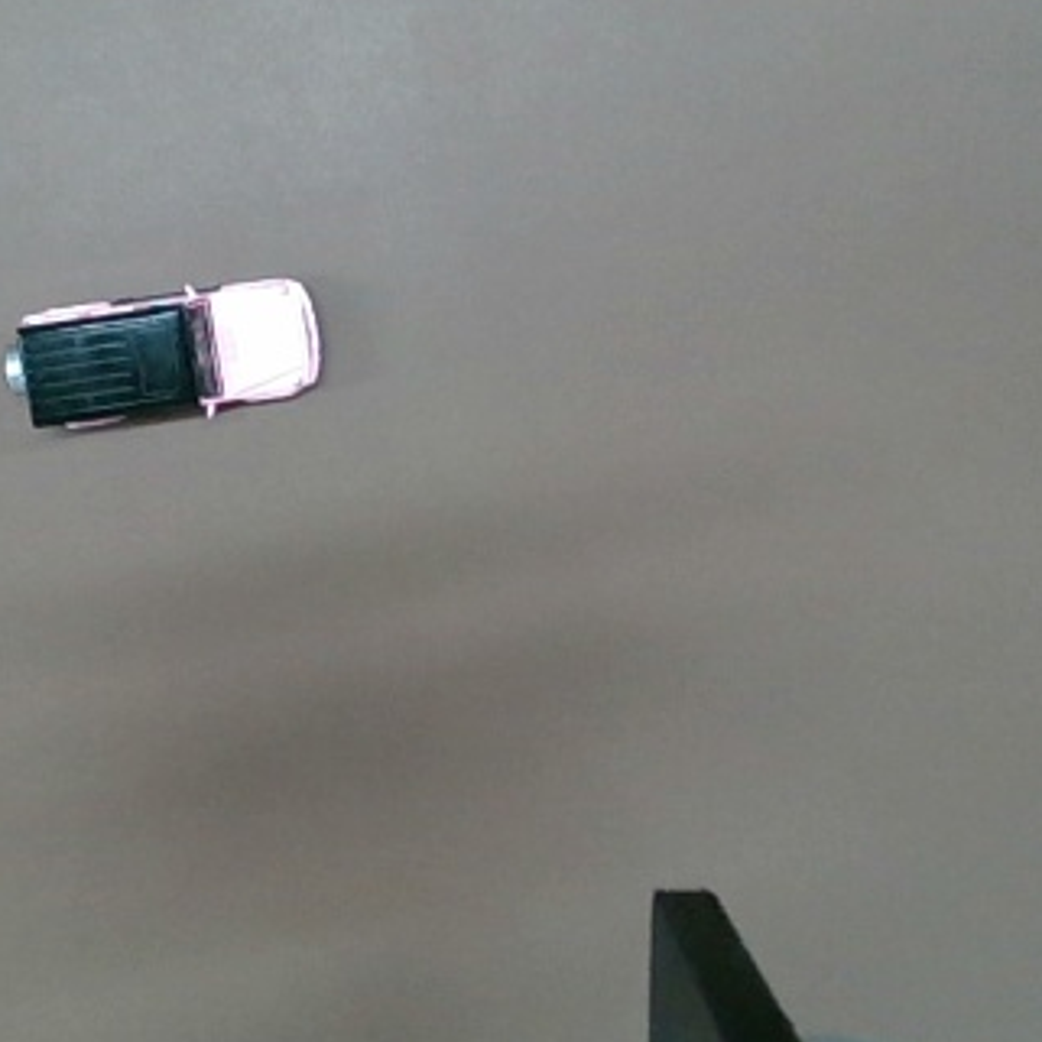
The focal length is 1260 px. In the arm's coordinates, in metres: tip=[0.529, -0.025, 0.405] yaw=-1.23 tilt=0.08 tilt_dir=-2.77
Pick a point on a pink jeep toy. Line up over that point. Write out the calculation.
Pink jeep toy: at (167, 358)
Going straight down, the gripper lands at: (338, 421)
Error right in the image ~ -0.070 m
Error up in the image ~ 0.034 m
Image right, in the arm's axes = (cos(yaw), sin(yaw)) = (cos(-1.23), sin(-1.23)) = (0.334, -0.942)
Image up, in the arm's axes = (-sin(yaw), cos(yaw)) = (0.942, 0.334)
Move = error right * image right + error up * image up = -0.070 * (0.334, -0.942) + 0.034 * (0.942, 0.334) = (0.009, 0.077) m
New position = tip + move = (0.529, -0.025) + (0.009, 0.077) = (0.538, 0.052) m
Distance to move = sqrt(0.009**2 + 0.077**2) = 0.078 m
Already lined up (within 0.02 m)? 0.078 >= 0.02, so no
